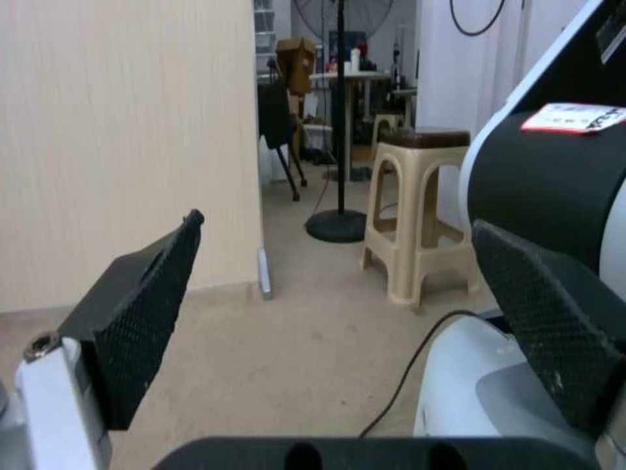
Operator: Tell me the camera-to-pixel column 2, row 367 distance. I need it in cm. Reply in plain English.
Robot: 84.2 cm from the camera.
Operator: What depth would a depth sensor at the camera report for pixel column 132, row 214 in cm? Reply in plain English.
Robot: Estimated at 109.4 cm.
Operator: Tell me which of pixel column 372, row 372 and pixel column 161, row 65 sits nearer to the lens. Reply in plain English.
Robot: Closer: pixel column 372, row 372
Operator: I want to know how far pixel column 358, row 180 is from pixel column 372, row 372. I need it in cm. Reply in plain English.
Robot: I get 202.9 cm.
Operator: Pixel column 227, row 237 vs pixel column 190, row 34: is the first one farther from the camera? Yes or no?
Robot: yes
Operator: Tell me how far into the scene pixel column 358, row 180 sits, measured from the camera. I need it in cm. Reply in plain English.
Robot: It's 274.7 cm away.
